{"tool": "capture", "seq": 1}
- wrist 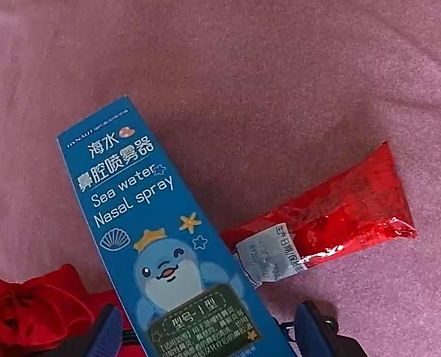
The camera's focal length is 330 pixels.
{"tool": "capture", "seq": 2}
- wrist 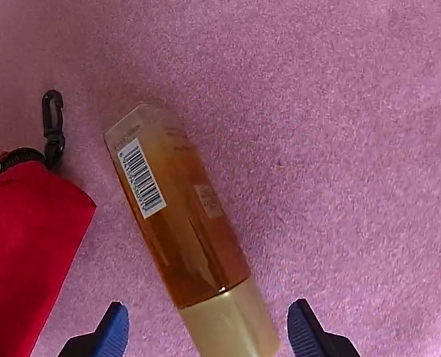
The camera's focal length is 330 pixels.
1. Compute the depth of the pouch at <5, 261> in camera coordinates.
12.4 centimeters
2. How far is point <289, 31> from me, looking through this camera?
15.0 centimeters
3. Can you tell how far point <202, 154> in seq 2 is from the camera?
15.0 centimeters
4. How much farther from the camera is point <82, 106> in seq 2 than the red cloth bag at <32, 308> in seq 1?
3.0 centimeters
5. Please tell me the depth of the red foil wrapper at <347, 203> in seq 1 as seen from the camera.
14.0 centimeters
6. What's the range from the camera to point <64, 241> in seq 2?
14.1 centimeters
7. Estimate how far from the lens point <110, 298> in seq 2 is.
15.3 centimeters
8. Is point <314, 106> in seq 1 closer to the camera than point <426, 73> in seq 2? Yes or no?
no
